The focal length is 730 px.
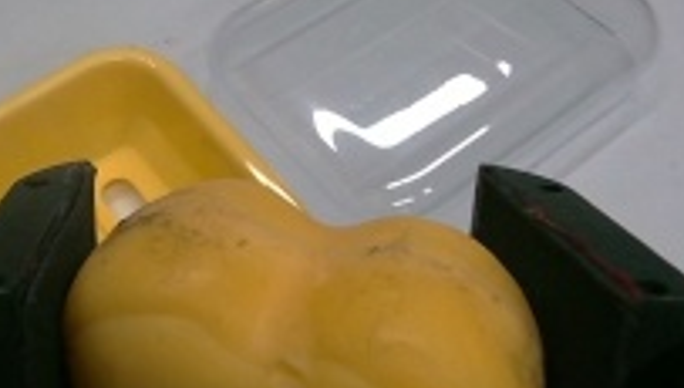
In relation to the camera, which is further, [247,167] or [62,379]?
[247,167]

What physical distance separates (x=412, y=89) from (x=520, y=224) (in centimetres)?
16.7

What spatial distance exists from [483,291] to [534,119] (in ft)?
0.603

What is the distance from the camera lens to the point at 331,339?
0.225 ft

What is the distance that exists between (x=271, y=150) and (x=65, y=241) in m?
0.156

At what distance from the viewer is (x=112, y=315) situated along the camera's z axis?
69 mm

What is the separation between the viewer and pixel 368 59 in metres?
0.254

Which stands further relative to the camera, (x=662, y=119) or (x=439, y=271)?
(x=662, y=119)

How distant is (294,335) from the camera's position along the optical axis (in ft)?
0.226

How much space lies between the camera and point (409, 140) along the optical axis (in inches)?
9.44

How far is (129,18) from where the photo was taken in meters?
0.251

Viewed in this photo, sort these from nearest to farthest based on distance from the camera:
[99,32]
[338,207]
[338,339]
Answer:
[338,339], [338,207], [99,32]

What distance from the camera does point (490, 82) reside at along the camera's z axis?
0.256 meters

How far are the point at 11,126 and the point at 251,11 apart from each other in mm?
103

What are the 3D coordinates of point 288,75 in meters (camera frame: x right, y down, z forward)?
(-0.019, -0.040, 0.247)

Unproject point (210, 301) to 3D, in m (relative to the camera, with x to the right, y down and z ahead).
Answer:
(-0.013, 0.010, 0.069)

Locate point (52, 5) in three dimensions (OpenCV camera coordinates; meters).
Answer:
(-0.104, -0.068, 0.250)

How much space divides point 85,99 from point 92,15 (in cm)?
6.5

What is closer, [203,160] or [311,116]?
[203,160]

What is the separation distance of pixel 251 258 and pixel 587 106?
207 millimetres

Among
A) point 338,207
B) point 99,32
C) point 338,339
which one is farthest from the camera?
point 99,32

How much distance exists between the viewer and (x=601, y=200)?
23.8 centimetres

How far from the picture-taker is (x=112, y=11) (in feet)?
0.827
